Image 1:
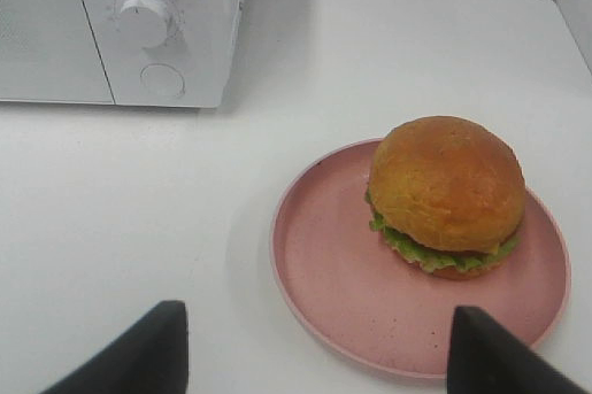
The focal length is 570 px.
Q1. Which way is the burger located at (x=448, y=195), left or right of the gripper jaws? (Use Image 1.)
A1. right

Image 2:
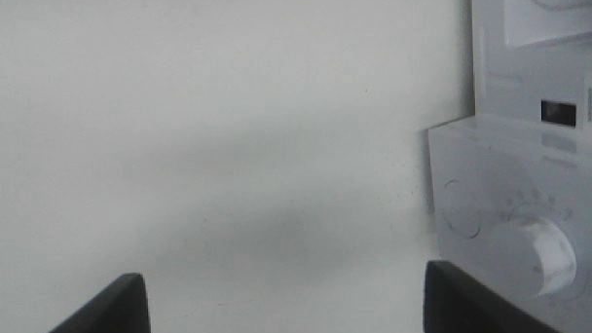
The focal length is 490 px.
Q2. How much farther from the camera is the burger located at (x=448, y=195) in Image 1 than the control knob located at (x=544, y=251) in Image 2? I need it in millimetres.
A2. 135 mm

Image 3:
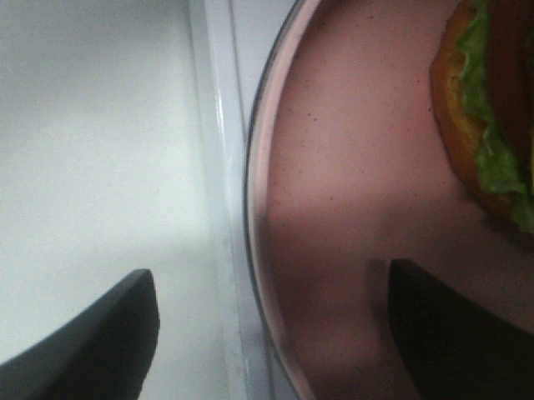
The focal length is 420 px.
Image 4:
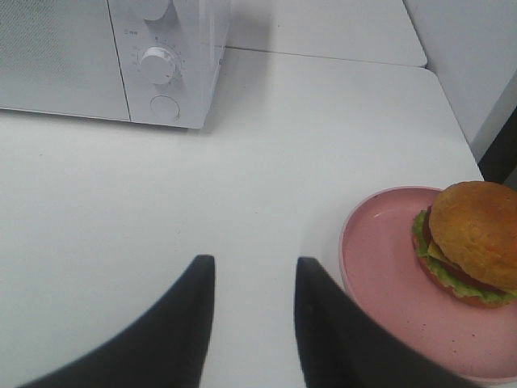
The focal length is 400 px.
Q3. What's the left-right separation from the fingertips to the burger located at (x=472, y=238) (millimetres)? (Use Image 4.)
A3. right 162 mm

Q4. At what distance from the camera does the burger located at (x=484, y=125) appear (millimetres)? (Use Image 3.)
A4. 125 mm

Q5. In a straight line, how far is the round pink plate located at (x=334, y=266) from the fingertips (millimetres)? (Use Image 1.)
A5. 285 mm

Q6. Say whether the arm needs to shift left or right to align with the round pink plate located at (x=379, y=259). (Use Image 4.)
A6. right

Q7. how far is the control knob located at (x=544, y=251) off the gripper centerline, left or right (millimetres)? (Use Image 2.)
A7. right 118 mm

